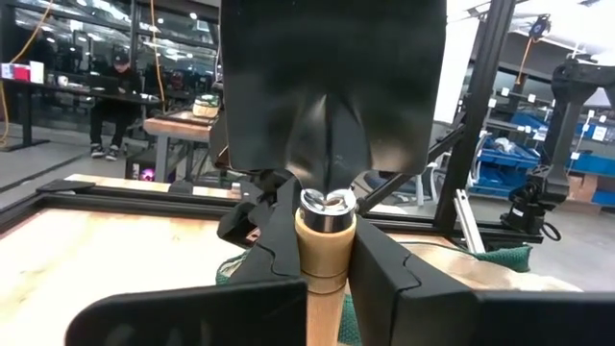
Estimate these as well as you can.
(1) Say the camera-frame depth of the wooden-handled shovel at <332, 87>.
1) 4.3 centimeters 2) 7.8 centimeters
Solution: 2
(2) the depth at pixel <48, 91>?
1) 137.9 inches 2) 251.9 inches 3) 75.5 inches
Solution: 1
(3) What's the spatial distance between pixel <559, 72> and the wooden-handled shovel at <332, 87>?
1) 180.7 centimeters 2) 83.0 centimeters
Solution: 2
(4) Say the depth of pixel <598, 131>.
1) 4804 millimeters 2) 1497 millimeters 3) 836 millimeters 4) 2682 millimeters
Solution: 1
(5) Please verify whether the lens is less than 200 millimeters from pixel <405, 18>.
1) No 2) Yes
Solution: 2
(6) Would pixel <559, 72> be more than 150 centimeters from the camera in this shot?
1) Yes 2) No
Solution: 2
